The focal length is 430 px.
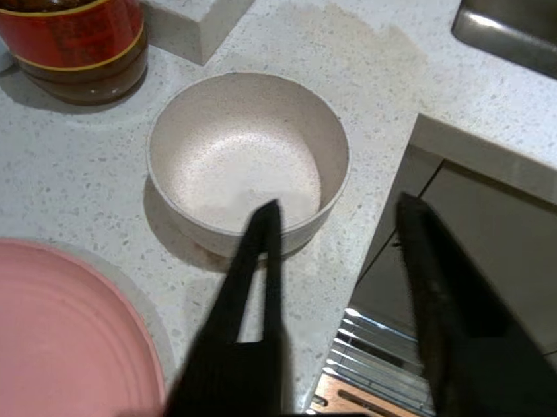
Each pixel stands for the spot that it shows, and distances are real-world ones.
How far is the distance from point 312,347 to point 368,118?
18.4 cm

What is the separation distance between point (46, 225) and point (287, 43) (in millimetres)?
234

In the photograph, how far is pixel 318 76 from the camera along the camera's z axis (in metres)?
0.355

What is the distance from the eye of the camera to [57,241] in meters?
0.274

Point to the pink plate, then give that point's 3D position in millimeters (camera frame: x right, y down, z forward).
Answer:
(6, 352), at (-142, 75, 230)

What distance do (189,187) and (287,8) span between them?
21.4cm

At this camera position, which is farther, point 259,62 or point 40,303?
point 259,62

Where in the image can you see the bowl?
(247, 154)

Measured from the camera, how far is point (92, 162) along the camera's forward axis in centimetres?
30.2

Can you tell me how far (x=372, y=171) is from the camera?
311 millimetres

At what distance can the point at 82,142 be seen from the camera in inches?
12.20

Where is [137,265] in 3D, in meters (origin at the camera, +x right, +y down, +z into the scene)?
(-0.085, 0.035, 0.265)

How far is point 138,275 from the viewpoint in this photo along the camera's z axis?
26.1 cm

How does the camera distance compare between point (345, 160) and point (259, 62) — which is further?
point (259, 62)

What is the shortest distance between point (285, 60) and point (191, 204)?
6.33 inches

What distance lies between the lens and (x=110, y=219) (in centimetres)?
28.0

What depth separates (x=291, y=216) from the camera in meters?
0.280

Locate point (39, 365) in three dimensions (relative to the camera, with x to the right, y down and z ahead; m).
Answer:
(-0.124, 0.082, 0.227)
